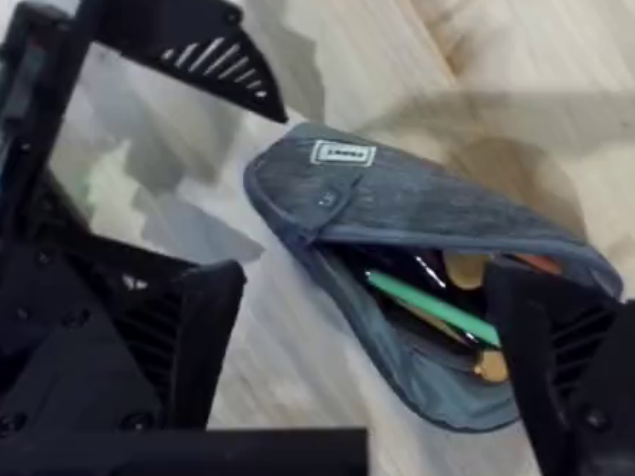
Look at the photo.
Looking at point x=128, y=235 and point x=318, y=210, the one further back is point x=128, y=235.
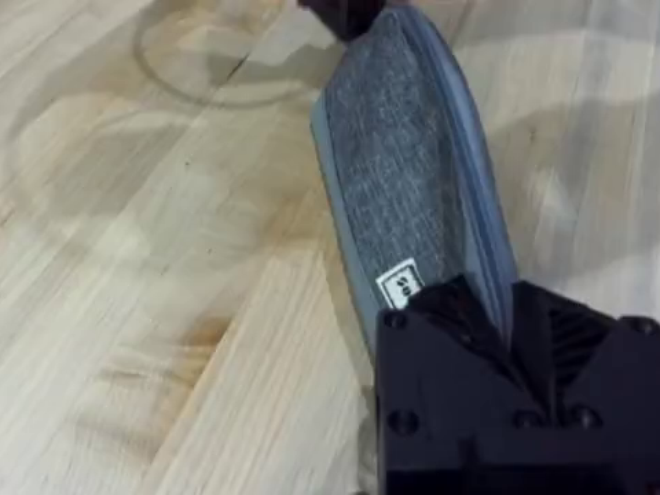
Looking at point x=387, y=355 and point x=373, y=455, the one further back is point x=373, y=455.
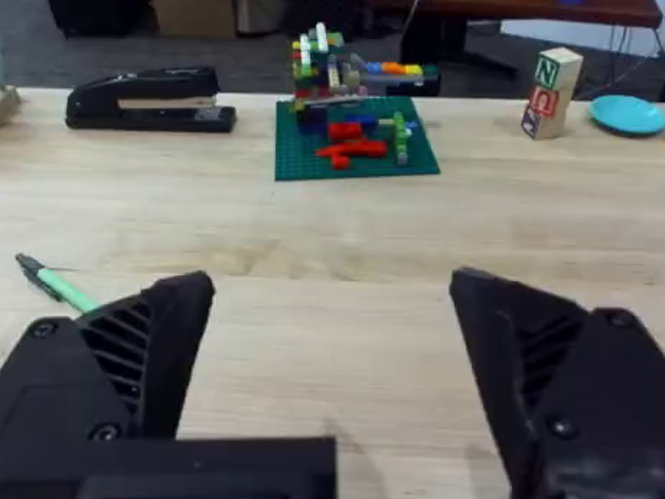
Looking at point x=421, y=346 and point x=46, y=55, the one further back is point x=46, y=55.
